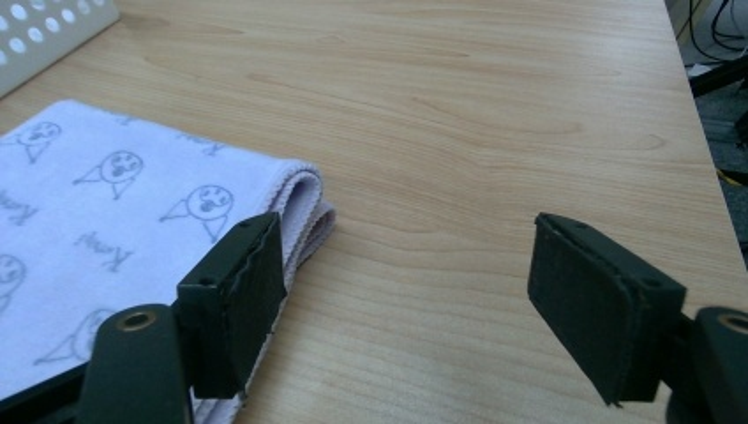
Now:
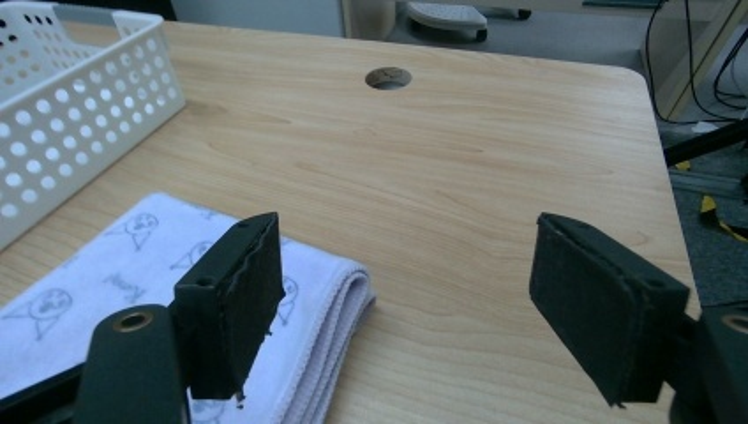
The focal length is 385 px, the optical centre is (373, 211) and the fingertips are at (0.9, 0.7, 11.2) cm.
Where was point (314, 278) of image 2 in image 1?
[253, 184]
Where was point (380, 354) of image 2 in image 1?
[340, 278]
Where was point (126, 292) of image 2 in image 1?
[12, 211]
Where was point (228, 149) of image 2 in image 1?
[168, 62]
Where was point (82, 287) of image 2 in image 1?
out of view
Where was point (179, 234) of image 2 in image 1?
[86, 143]
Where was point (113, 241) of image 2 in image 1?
[3, 154]
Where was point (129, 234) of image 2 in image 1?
[22, 145]
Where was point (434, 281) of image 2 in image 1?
[409, 195]
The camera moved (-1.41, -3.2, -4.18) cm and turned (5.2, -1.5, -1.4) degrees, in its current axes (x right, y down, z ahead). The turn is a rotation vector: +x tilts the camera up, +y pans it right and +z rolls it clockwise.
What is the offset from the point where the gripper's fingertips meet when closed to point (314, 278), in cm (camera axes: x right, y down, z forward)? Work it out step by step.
In image 1: (253, 184)
Lens distortion: small
With the camera's turn undone = (253, 184) rotated by (-5.2, 1.5, 1.4) degrees = (265, 216)
Shift in y = 216 - 278 = -62 px
Pixels from centre = 216 - 211 = 5 px
Depth = (focal length * move down - pixels from centre * move ahead) / shift = (385 * (-3.2) - 5 * (-4.18)) / (-62) = (-1232 - (-20.9)) / (-62) = -1211.1 / (-62) = 19.5 cm
Right of the camera = (x - centre x) * depth / focal length = (314 - 373) * 19.5 / 385 = -3.0 cm
Down from the camera = (y - centre y) * depth / focal length = (278 - 211) * 19.5 / 385 = 3.4 cm
From the fingertips = (right, down, depth) - fingertips = (-3.0, 3.4, 19.5) - (0.9, 0.7, 11.2) = (-3.9, 2.7, 8.3) cm
Between the fingers? no
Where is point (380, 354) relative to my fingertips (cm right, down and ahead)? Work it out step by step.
In image 1: (340, 278)
Lens distortion: small
With the camera's turn undone = (340, 278) rotated by (-5.2, 1.5, 1.4) degrees = (347, 314)
Shift in y = 314 - 354 = -40 px
Pixels from centre = 314 - 211 = 103 px
Depth = (focal length * move down - pixels from centre * move ahead) / shift = (385 * (-3.2) - 103 * (-4.18)) / (-40) = (-1232 - (-430.54)) / (-40) = -801.46 / (-40) = 20.0 cm
Right of the camera = (x - centre x) * depth / focal length = (380 - 373) * 20.0 / 385 = 0.4 cm
Down from the camera = (y - centre y) * depth / focal length = (354 - 211) * 20.0 / 385 = 7.4 cm
From the fingertips = (right, down, depth) - fingertips = (0.4, 7.4, 20.0) - (0.9, 0.7, 11.2) = (-0.5, 6.7, 8.8) cm
Between the fingers? no
